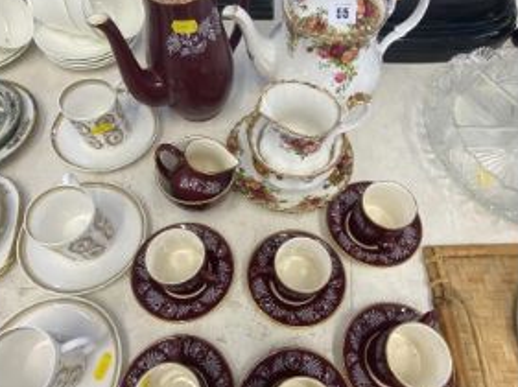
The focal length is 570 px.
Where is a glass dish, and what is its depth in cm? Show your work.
Position in the image: (482, 126)
Endpoints: (472, 52), (493, 211)
Apparent span = sqrt((493 - 472)**2 + (211 - 52)**2) = 160 px
Physical span ~ 20.5 cm
Depth = focal length * physical span / apparent span = 570 * 20.5 / 160 = 73.0 cm
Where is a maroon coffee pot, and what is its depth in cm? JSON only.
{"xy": [181, 37], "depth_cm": 61.3}
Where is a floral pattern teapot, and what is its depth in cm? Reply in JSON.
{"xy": [332, 28], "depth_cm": 61.1}
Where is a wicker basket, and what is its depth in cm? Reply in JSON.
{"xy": [483, 351], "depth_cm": 58.9}
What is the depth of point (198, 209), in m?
0.66
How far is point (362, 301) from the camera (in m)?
0.62
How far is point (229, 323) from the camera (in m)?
0.60
